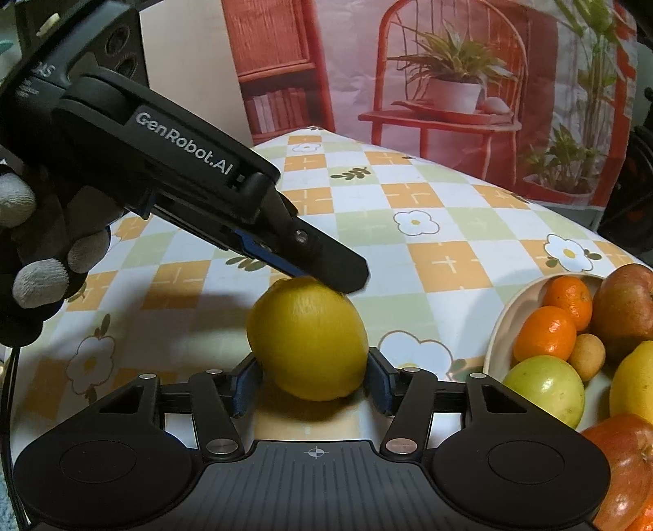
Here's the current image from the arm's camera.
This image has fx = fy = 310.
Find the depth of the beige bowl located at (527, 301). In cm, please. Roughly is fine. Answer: The depth is 15 centimetres.
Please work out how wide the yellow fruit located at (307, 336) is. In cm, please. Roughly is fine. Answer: About 5 centimetres, judging by the image.
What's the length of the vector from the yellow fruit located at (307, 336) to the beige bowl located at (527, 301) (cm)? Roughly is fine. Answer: 14 centimetres or so.
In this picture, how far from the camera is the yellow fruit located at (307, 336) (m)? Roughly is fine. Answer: I'd estimate 0.11 metres.
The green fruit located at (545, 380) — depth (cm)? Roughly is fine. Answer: Around 10 centimetres.
